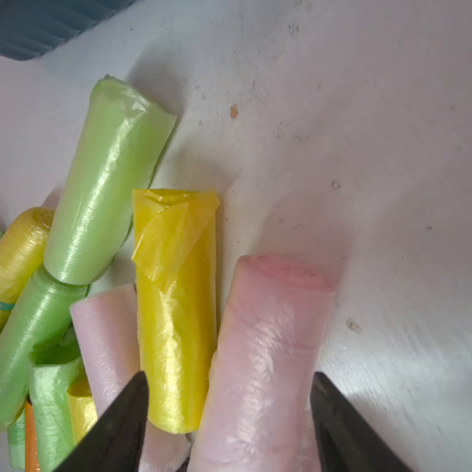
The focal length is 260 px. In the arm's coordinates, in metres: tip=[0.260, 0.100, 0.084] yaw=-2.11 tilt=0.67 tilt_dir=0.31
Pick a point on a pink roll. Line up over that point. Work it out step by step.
Pink roll: at (267, 358)
Going straight down, the gripper lands at: (266, 349)
Offset right in the picture ≈ 0.000 m
Offset up in the picture ≈ -0.004 m
Picture right, in the arm's axes = (cos(yaw), sin(yaw)) = (cos(-2.11), sin(-2.11)) = (-0.513, -0.858)
Picture up, in the arm's axes = (-sin(yaw), cos(yaw)) = (0.858, -0.513)
Move = offset right × picture right + offset up × picture up = 0.000 × (-0.513, -0.858) + (-0.004) × (0.858, -0.513) = (-0.003, 0.002) m
New position = tip + move = (0.260, 0.100) + (-0.003, 0.002) = (0.257, 0.102) m
Length of the move = √((-0.003)² + 0.002²) = 0.004 m
Lined up before moving (within 0.02 m)? 0.004 < 0.02, so yes
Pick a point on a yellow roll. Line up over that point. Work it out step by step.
Yellow roll: at (177, 311)
Going straight down, the gripper lands at: (266, 349)
Offset right in the picture ≈ -0.058 m
Offset up in the picture ≈ 0.006 m
Picture right, in the arm's axes = (cos(yaw), sin(yaw)) = (cos(-2.11), sin(-2.11)) = (-0.513, -0.858)
Picture up, in the arm's axes = (-sin(yaw), cos(yaw)) = (0.858, -0.513)
Move = offset right × picture right + offset up × picture up = -0.058 × (-0.513, -0.858) + 0.006 × (0.858, -0.513) = (0.035, 0.047) m
New position = tip + move = (0.260, 0.100) + (0.035, 0.047) = (0.295, 0.147) m
Length of the move = √(0.035² + 0.047²) = 0.059 m
Lined up before moving (within 0.02 m)? 0.059 ≥ 0.02, so no
